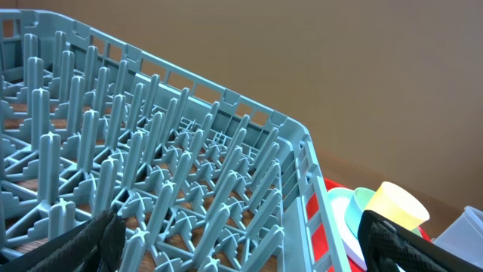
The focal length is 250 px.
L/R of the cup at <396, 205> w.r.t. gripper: right
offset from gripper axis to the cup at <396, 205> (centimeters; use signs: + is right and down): [22.8, 17.7]
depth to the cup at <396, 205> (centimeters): 35.8
